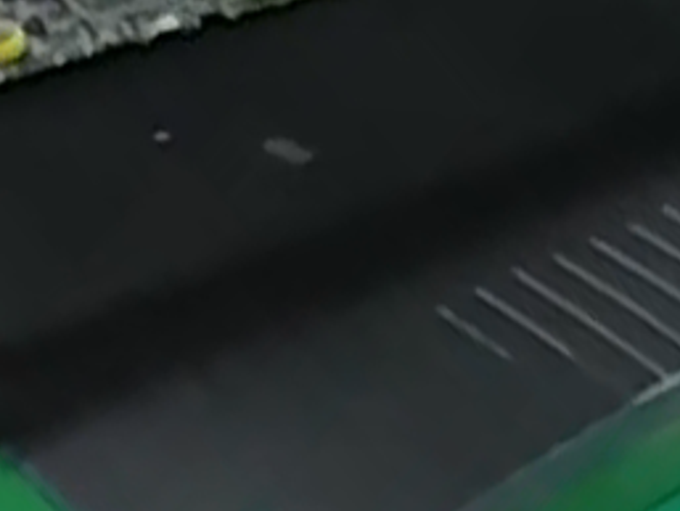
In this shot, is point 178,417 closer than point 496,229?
Yes

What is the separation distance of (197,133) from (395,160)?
0.174ft

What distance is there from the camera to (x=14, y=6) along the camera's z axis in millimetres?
487

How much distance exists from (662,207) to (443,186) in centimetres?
6.6

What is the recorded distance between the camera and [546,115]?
17.81 inches

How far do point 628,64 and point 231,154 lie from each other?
10.7 cm

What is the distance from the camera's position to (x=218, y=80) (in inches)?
18.24

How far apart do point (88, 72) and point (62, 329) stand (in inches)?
3.83

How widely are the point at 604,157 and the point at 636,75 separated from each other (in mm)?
25

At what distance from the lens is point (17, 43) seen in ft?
1.54

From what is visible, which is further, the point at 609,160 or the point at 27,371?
the point at 609,160

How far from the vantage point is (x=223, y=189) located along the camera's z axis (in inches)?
17.16

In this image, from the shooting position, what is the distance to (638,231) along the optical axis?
0.46 meters

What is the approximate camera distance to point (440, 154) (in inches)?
17.33

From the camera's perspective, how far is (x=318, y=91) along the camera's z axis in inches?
17.80

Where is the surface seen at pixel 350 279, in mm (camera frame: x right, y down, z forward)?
(3, 6, 442)

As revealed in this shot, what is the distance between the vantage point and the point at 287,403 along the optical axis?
17.55 inches

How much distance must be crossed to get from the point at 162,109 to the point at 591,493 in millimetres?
162

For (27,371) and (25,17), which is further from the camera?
(25,17)

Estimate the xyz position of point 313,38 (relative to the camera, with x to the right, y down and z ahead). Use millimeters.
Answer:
(-7, -58, 472)

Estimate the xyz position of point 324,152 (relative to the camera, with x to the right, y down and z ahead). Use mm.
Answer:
(-4, -26, 442)
